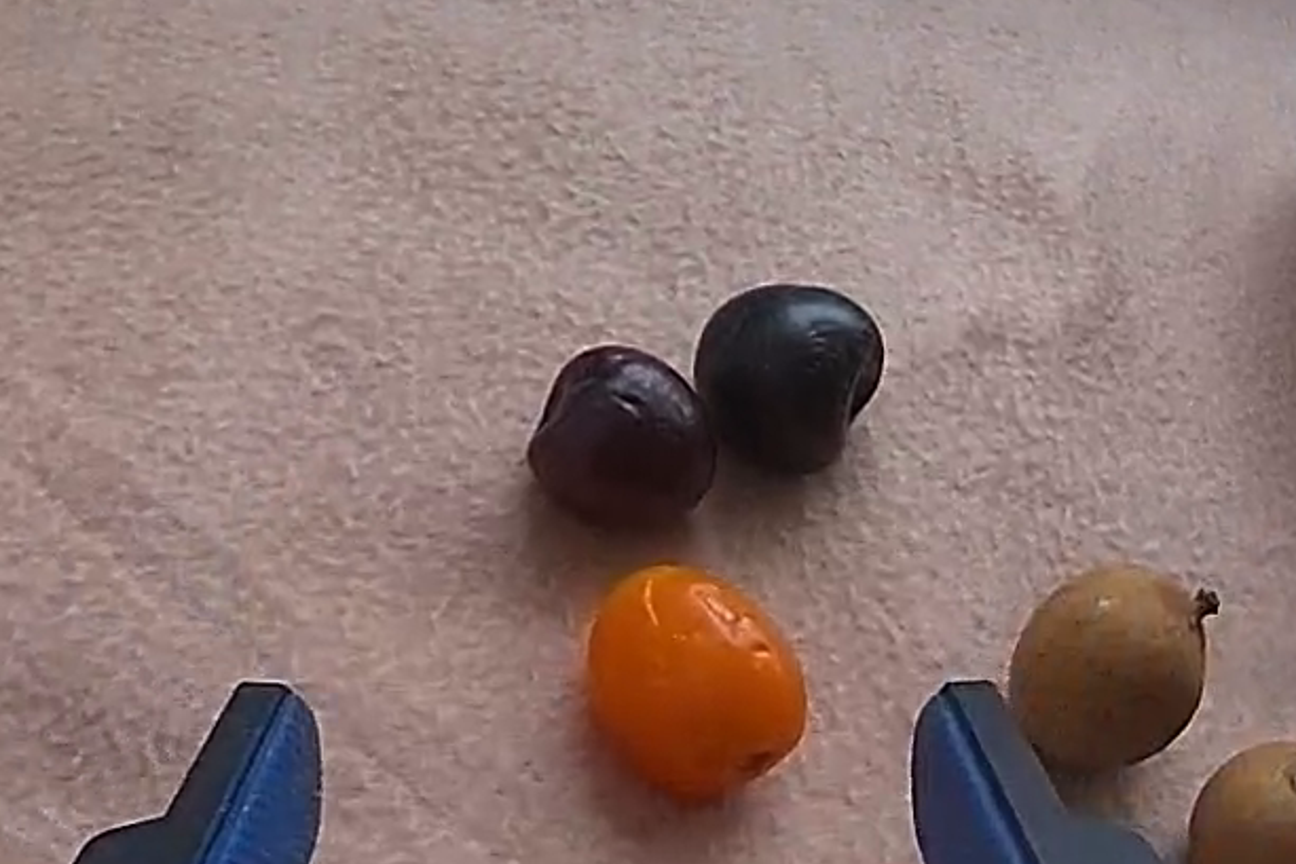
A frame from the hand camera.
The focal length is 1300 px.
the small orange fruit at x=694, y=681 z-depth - 14.3 cm
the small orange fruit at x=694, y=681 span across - 2.5 cm
